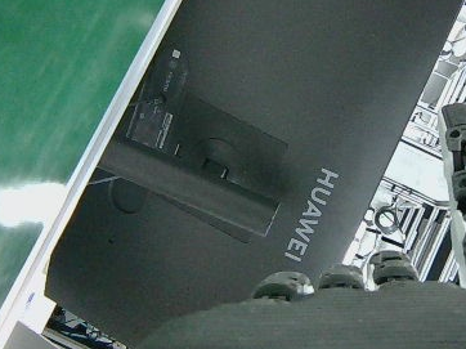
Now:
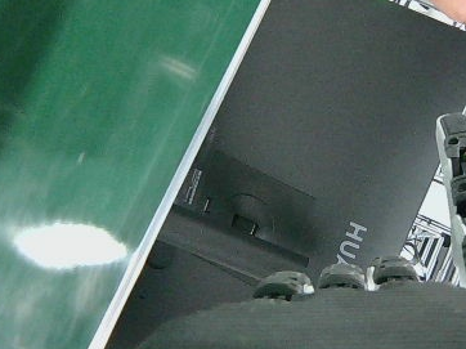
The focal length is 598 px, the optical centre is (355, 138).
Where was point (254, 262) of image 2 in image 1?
[222, 205]
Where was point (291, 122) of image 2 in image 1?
[264, 67]
